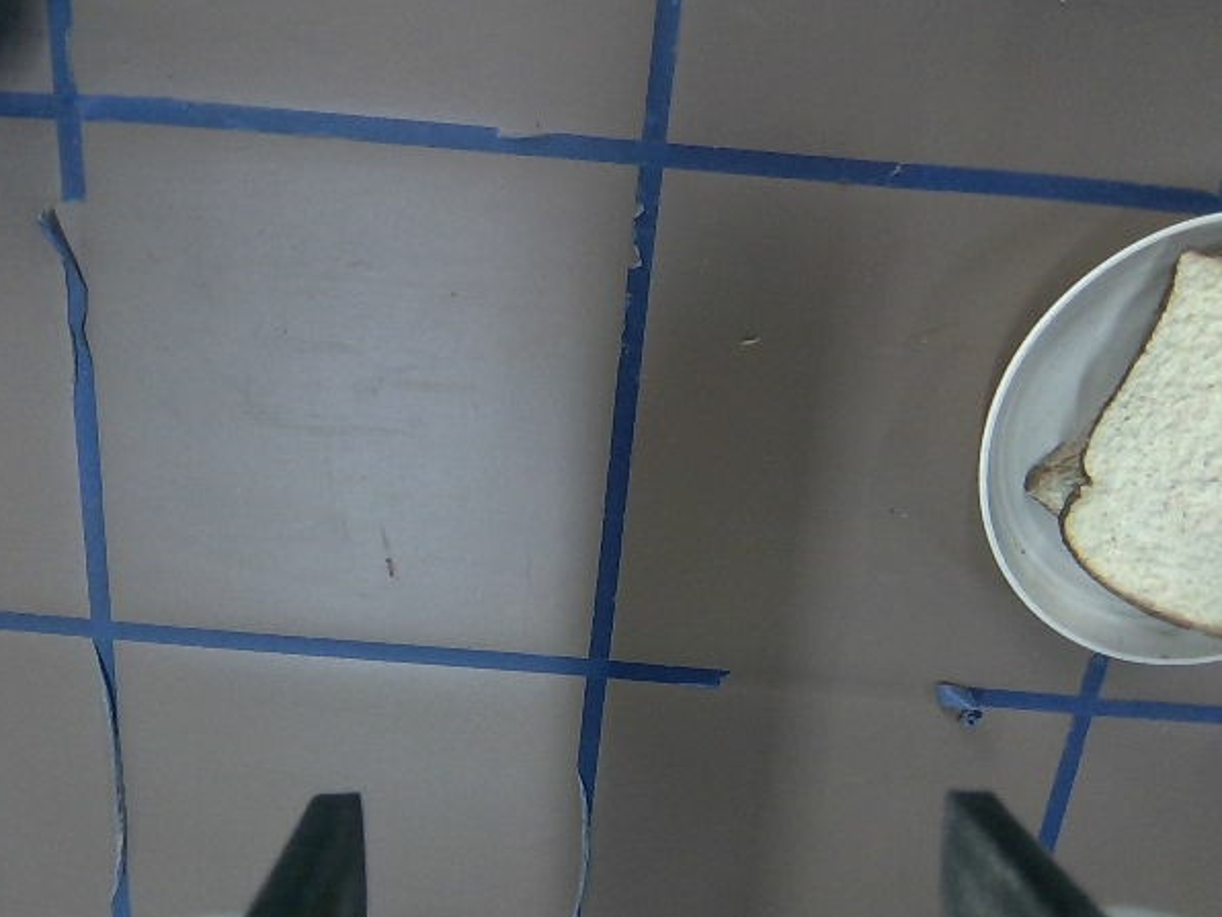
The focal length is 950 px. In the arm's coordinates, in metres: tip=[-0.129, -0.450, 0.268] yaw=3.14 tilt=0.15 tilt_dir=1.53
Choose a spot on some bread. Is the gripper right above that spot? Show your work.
Bread: at (1132, 491)
Where the gripper would land: (605, 443)
Gap right in the picture ≈ 0.219 m
Gap up in the picture ≈ -0.018 m
Picture right, in the arm's axes = (cos(yaw), sin(yaw)) = (cos(3.14), sin(3.14)) = (-1.000, 0.002)
Picture up, in the arm's axes = (-sin(yaw), cos(yaw)) = (-0.002, -1.000)
Move = gap right × picture right + gap up × picture up = 0.219 × (-1.000, 0.002) + (-0.018) × (-0.002, -1.000) = (-0.219, 0.018) m
New position = tip + move = (-0.129, -0.450) + (-0.219, 0.018) = (-0.348, -0.432) m
Distance to move = √((-0.219)² + 0.018²) = 0.220 m
Lined up (within 0.02 m)? 0.220 ≥ 0.02, so no
